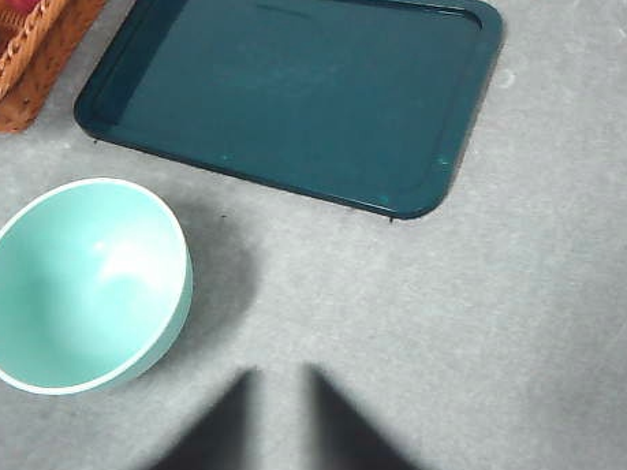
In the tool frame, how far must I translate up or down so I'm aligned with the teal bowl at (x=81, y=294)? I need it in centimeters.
down 10.0

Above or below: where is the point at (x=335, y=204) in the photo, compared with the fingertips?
above

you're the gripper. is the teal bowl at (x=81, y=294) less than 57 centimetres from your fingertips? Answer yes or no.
yes

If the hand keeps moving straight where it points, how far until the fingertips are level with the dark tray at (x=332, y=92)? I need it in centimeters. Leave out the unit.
30.7

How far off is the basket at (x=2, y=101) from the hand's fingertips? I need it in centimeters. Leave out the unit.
36.4

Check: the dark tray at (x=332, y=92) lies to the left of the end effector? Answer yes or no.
no

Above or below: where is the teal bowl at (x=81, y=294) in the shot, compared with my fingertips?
above

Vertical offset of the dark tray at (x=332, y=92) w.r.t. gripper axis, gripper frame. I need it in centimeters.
up 1.5

